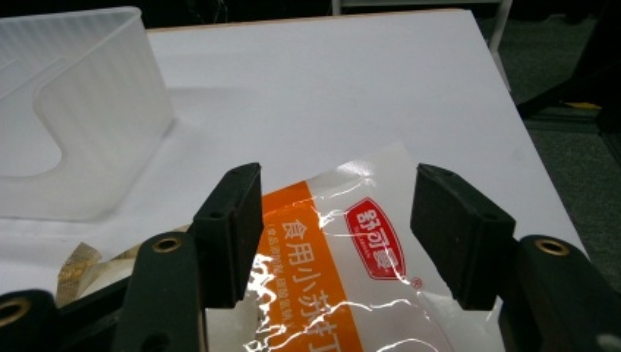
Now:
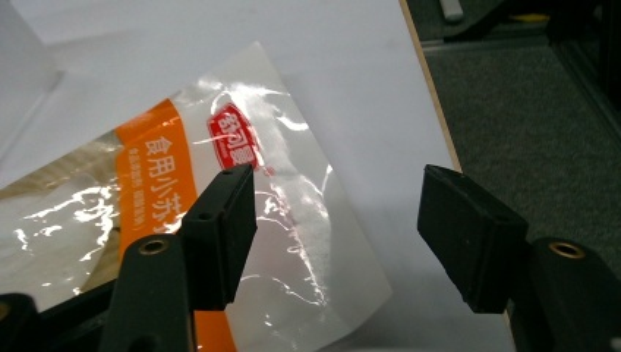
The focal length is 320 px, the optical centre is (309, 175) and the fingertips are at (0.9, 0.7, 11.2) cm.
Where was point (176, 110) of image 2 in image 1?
[310, 194]
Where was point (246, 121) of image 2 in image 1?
[387, 221]
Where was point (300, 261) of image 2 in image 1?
out of view
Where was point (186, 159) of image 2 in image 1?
[325, 250]
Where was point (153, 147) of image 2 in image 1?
[289, 230]
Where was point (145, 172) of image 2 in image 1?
[285, 258]
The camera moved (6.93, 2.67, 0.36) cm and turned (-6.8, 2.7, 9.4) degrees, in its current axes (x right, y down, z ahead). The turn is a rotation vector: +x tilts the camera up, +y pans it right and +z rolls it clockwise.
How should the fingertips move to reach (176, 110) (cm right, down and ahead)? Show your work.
In image 1: (310, 194)
Lens distortion: small
Without the rotation = (310, 194) rotated by (6.8, -2.7, -9.4) degrees = (295, 157)
Shift in x = 295 - 176 = 119 px
Pixels from centre = 295 - 309 = -14 px
Depth = (focal length * move right - pixels from centre * move ahead) / shift = (320 * 6.93 - (-14) * 0.36) / 119 = (2217.6 - (-5.04)) / 119 = 2222.64 / 119 = 18.7 cm
Right of the camera = (x - centre x) * depth / focal length = (176 - 309) * 18.7 / 320 = -7.8 cm
Down from the camera = (y - centre y) * depth / focal length = (110 - 175) * 18.7 / 320 = -3.8 cm
Offset = (right, down, depth) - fingertips = (-7.8, -3.8, 18.7) - (0.9, 0.7, 11.2) = (-8.7, -4.5, 7.5) cm
Between the fingers? no
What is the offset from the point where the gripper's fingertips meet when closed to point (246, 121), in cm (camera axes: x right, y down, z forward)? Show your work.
In image 1: (387, 221)
Lens distortion: small
Without the rotation = (387, 221) rotated by (6.8, -2.7, -9.4) degrees = (374, 171)
Shift in x = 374 - 246 = 128 px
Pixels from centre = 374 - 309 = 65 px
Depth = (focal length * move right - pixels from centre * move ahead) / shift = (320 * 6.93 - 65 * 0.36) / 128 = (2217.6 - 23.4) / 128 = 2194.2 / 128 = 17.1 cm
Right of the camera = (x - centre x) * depth / focal length = (246 - 309) * 17.1 / 320 = -3.4 cm
Down from the camera = (y - centre y) * depth / focal length = (121 - 175) * 17.1 / 320 = -2.9 cm
Offset = (right, down, depth) - fingertips = (-3.4, -2.9, 17.1) - (0.9, 0.7, 11.2) = (-4.3, -3.6, 5.9) cm
Between the fingers? no
